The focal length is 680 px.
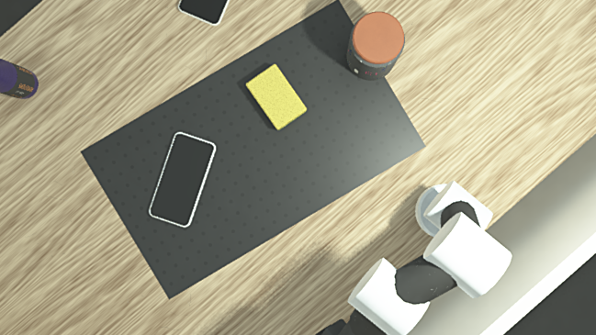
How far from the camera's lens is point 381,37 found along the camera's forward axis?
99.2cm

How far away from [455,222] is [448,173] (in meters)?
0.376

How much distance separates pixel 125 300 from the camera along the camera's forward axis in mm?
1144

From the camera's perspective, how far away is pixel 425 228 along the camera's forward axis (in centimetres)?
109.8

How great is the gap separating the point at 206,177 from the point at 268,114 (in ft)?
0.491

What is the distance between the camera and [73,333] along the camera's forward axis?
1.145m

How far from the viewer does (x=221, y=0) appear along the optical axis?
1146 millimetres

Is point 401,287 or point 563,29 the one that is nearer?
point 401,287

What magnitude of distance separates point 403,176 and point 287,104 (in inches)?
8.95

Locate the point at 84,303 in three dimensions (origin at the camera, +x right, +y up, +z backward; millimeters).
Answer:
(-354, -226, -1146)

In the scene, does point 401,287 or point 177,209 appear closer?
point 401,287

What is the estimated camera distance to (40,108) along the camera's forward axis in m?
1.159

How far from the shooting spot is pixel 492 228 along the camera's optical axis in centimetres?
137.2

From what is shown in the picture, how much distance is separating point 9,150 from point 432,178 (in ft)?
2.311

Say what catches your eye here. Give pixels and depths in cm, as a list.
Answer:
- bottle (6, 78): 105.8 cm
- sponge (276, 97): 111.7 cm
- jar (375, 45): 99.2 cm
- phone (182, 179): 113.8 cm

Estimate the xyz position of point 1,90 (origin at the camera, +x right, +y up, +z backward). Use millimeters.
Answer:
(-451, 117, -1067)

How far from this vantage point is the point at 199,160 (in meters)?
1.138
